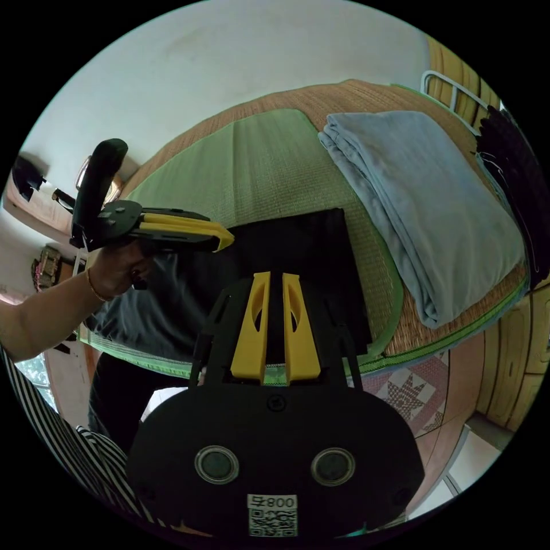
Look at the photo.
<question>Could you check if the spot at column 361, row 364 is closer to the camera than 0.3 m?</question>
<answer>yes</answer>
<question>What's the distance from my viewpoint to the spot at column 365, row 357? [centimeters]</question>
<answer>19.9</answer>
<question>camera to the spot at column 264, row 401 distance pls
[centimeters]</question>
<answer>4.6</answer>
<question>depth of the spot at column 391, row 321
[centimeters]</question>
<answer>19.9</answer>
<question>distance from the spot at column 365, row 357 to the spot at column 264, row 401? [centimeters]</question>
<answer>21.7</answer>
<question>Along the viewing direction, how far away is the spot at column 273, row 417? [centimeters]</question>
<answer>4.1</answer>
